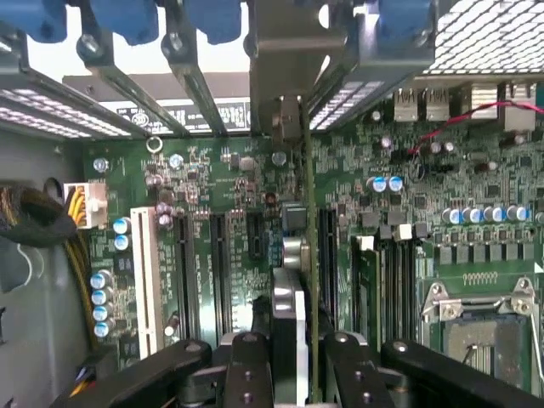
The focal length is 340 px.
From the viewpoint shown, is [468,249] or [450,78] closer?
[450,78]

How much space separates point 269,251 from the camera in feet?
0.64

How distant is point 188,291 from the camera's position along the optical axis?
19.1 centimetres

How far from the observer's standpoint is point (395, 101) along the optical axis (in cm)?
17.8

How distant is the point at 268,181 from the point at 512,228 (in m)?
0.15

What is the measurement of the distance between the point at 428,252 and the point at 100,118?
18.7 cm

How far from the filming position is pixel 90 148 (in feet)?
0.61

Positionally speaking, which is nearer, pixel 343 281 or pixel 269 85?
pixel 269 85

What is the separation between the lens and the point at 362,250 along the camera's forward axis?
180 millimetres

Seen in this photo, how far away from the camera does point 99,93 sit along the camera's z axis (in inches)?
7.37

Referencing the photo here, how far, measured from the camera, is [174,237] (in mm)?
189

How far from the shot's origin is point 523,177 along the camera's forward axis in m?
0.20

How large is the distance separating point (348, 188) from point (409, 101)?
0.06 metres

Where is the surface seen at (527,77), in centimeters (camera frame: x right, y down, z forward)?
(12.6, -6.4, 16.3)

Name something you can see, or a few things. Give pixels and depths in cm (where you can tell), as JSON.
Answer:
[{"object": "green motherboard", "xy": [212, 196], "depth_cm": 19.1}, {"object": "gpu", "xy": [291, 280]}, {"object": "processor socket", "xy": [484, 323], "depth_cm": 20.2}]

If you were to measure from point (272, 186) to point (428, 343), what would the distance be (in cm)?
13.5

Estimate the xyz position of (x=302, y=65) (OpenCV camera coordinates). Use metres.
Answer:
(0.009, -0.040, 0.094)

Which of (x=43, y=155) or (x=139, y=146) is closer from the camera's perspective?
(x=43, y=155)
